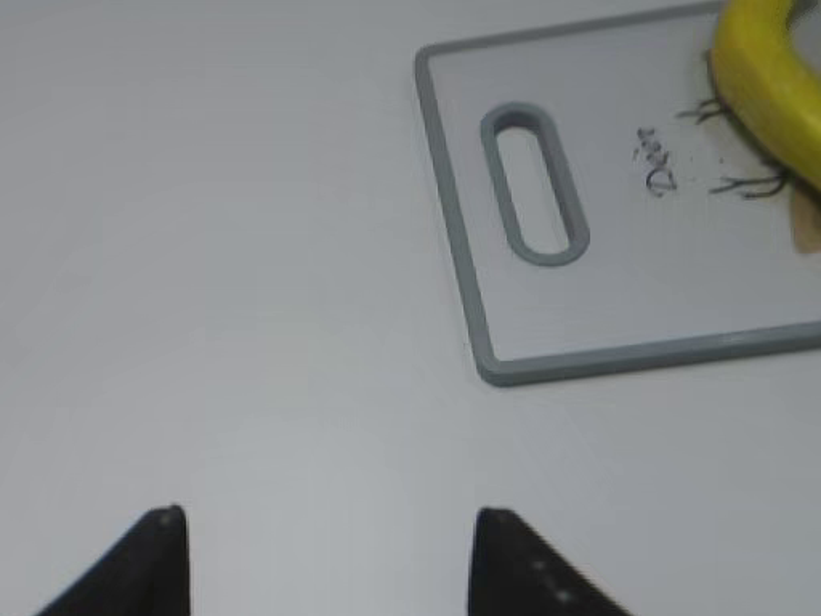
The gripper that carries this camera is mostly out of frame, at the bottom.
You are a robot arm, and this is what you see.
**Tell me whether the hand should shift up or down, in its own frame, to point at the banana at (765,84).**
up

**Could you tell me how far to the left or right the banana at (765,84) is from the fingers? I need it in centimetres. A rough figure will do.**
right by 21 cm

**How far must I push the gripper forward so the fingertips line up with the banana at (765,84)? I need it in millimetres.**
around 302 mm

